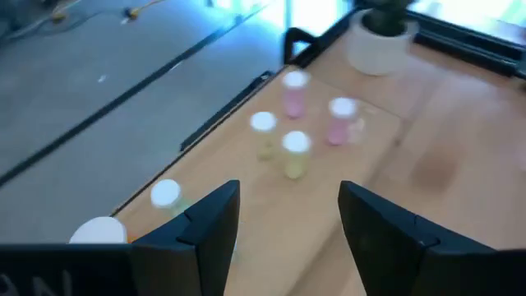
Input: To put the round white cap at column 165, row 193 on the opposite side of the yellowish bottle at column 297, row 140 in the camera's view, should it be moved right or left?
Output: right
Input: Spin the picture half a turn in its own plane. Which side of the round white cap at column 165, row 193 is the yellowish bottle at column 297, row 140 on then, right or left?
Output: left
